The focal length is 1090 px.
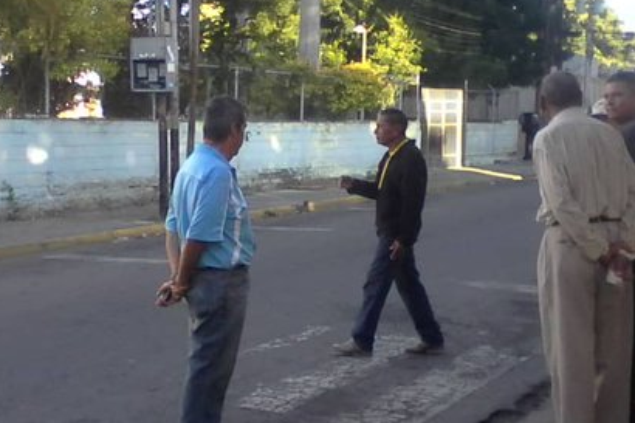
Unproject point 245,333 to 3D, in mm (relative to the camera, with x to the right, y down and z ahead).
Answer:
(-575, 976, 8643)

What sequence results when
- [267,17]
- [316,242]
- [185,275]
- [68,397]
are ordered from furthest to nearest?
1. [267,17]
2. [316,242]
3. [68,397]
4. [185,275]

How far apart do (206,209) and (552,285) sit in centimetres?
164

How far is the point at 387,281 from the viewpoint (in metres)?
7.61

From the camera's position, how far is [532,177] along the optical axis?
3420 cm

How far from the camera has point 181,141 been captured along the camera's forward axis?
2227 cm

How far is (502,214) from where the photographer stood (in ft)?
65.5

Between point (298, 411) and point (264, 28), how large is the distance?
1088 inches

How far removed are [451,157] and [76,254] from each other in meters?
24.4

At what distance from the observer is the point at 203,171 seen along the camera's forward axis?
4.82 m

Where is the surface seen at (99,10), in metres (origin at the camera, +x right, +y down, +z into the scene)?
(-3.76, -3.48, 18.62)

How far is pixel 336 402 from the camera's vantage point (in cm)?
664

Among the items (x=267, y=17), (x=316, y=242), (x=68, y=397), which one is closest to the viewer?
(x=68, y=397)

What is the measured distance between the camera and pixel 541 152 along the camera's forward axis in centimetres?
506

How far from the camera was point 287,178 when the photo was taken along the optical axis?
1036 inches

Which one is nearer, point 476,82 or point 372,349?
point 372,349

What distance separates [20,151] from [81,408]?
12288 millimetres

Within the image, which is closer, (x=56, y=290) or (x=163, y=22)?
(x=56, y=290)

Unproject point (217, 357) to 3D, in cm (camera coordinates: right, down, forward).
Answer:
(-46, 67, 495)

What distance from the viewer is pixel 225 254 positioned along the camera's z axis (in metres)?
4.90

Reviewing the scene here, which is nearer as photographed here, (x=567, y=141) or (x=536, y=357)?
(x=567, y=141)

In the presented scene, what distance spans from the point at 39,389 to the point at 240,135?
2.69 meters

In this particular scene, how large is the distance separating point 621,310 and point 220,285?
6.21 ft
